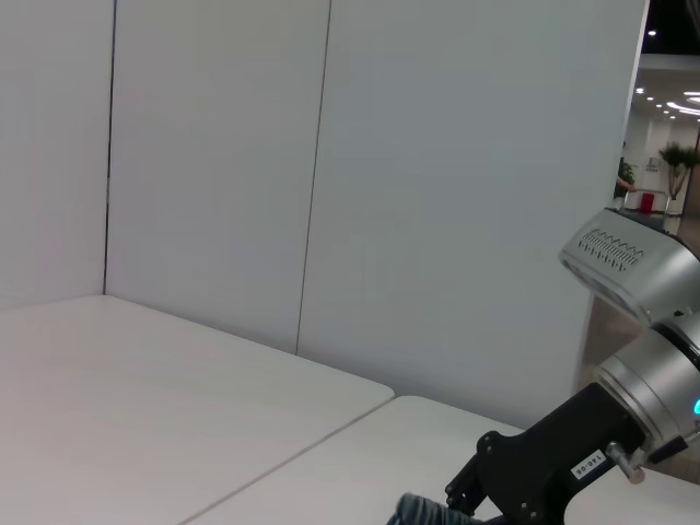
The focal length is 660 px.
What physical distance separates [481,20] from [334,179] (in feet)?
0.899

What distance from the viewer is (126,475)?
0.606 meters

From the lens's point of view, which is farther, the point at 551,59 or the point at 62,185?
the point at 62,185

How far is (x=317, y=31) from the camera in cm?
88.9

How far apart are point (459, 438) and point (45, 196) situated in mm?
708

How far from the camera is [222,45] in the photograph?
0.965 meters

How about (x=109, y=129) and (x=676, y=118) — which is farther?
(x=676, y=118)

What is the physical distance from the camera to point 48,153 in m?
1.009

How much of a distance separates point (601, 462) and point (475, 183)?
468mm

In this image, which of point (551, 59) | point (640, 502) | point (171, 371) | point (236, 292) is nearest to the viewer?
point (640, 502)

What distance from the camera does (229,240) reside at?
1015 mm

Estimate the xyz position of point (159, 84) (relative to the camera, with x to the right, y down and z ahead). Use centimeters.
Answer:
(-28.2, -28.0, 103.1)

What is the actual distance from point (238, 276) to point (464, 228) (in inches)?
14.42

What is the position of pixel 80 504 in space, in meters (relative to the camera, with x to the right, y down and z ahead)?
(-0.216, 0.196, 0.554)

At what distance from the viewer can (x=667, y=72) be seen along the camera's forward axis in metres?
3.407

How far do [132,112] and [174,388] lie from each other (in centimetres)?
48.7

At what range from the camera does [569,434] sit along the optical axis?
414 mm

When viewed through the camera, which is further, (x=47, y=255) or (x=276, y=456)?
(x=47, y=255)

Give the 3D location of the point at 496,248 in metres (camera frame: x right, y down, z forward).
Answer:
(0.188, -0.022, 0.818)

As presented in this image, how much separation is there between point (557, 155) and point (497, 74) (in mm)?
119

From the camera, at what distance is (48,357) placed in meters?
0.864

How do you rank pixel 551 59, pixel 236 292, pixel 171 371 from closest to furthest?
pixel 551 59
pixel 171 371
pixel 236 292

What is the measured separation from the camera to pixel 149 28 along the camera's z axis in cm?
102.4
